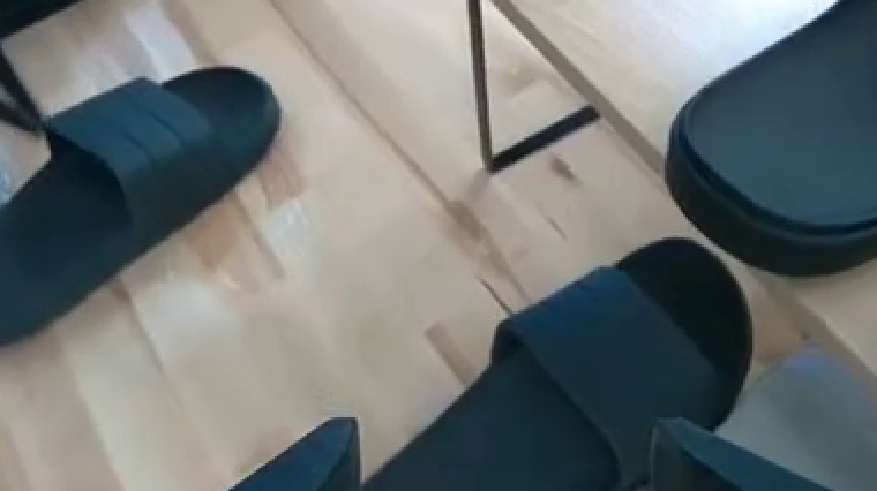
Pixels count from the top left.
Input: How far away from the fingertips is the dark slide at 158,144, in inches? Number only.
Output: 15
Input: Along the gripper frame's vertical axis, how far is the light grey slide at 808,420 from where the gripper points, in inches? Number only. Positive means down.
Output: 4
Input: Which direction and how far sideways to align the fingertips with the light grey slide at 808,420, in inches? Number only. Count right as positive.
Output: 6
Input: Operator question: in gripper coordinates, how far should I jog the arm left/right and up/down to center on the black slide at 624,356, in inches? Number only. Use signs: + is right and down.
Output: [3, 3]
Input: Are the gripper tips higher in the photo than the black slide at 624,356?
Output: no
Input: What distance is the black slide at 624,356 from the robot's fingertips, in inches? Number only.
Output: 10
